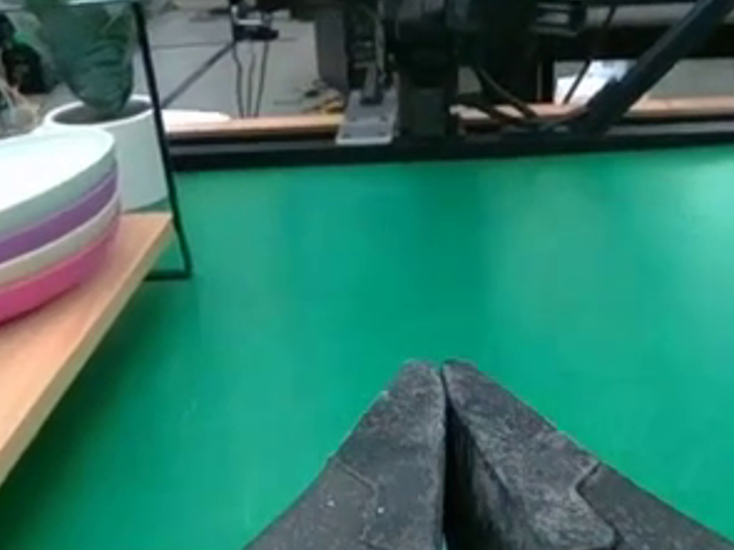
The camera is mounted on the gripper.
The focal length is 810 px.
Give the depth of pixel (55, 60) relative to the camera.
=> 23.6 in
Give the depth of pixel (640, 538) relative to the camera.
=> 2.4 in
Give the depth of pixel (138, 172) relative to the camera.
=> 25.5 in
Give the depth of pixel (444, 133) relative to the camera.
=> 28.2 in
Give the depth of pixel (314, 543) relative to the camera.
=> 2.4 in
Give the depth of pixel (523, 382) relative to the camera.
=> 16.0 in
